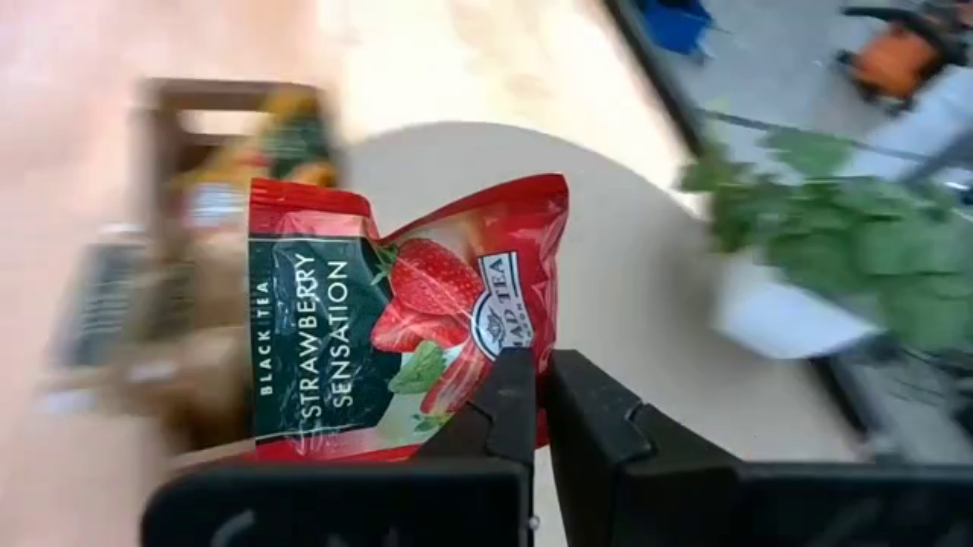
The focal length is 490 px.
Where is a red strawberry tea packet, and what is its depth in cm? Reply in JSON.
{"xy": [389, 313], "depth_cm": 10.7}
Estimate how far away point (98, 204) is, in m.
0.233
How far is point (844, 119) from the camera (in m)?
2.764
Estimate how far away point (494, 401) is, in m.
0.075
